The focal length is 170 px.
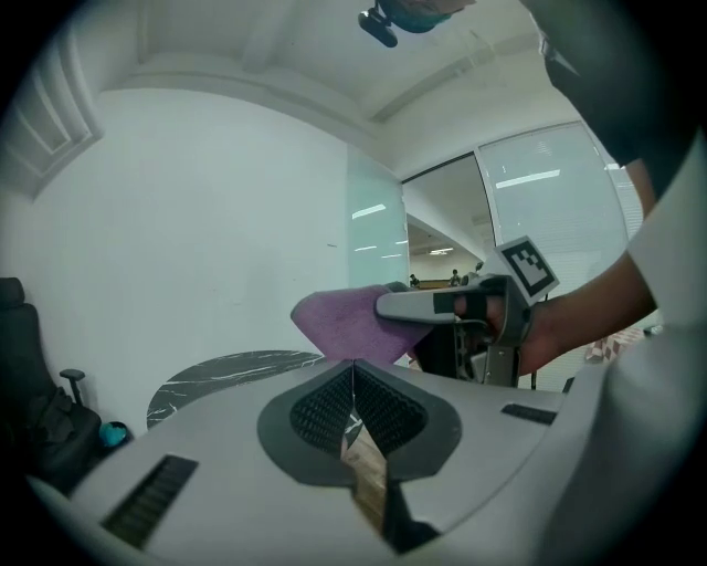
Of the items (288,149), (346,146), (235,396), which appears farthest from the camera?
(346,146)

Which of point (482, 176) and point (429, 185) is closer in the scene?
point (482, 176)

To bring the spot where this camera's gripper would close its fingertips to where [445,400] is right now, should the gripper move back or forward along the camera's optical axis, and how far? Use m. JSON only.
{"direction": "back", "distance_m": 0.053}

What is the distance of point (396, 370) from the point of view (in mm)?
89

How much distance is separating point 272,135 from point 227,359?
1.50 meters

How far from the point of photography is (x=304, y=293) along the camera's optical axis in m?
1.08

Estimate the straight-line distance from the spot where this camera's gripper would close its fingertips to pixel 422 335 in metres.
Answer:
0.07

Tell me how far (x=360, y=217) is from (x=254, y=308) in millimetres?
1100

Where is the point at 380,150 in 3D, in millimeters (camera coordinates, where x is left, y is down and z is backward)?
(-348, -1592, -1720)

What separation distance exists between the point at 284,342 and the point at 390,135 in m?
2.69

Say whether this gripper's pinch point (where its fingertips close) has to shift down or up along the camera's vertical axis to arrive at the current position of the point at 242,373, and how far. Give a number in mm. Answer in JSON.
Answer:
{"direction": "down", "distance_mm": 355}

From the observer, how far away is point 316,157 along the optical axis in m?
1.17

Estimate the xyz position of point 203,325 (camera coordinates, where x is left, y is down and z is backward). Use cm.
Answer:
(78.7, 23.8, -69.7)

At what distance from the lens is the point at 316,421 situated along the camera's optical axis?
6.8 centimetres

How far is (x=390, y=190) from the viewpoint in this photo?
1.69 m

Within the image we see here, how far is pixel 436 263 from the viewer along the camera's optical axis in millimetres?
4146

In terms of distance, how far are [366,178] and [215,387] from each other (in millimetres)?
1853

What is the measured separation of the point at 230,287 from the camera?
2.644 feet

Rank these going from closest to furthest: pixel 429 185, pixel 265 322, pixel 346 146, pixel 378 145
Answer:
pixel 265 322
pixel 346 146
pixel 378 145
pixel 429 185

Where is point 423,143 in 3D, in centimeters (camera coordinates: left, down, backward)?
(-82.9, -159.7, -151.6)

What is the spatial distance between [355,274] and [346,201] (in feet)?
2.05

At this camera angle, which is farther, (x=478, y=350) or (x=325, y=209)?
(x=325, y=209)

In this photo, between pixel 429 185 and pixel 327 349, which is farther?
pixel 429 185

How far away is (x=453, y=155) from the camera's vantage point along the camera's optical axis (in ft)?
4.30

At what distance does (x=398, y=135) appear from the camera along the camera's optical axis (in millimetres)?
1734

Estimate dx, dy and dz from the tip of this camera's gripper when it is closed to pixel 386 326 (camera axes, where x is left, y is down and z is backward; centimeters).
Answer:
(-2.4, -1.0, -4.4)

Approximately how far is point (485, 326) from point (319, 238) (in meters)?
1.16
